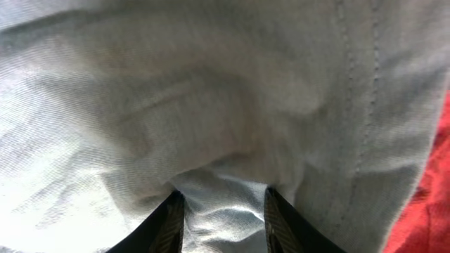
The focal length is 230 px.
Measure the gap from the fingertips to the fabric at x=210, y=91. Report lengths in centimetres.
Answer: 5.0 centimetres.
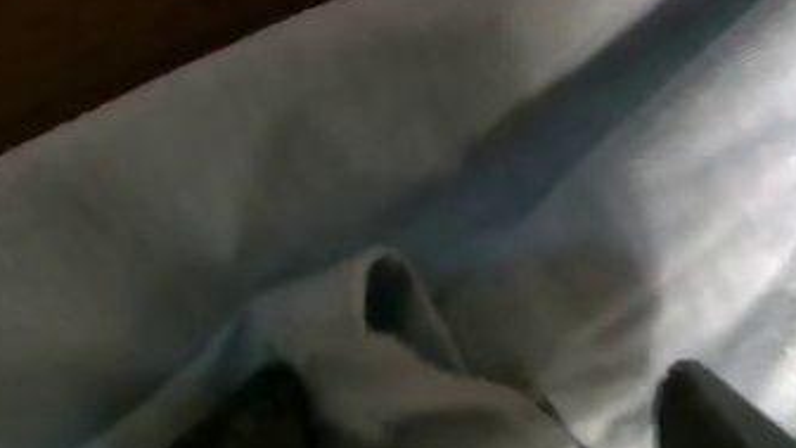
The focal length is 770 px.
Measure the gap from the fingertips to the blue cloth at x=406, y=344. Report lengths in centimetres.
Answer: 1.1 centimetres.
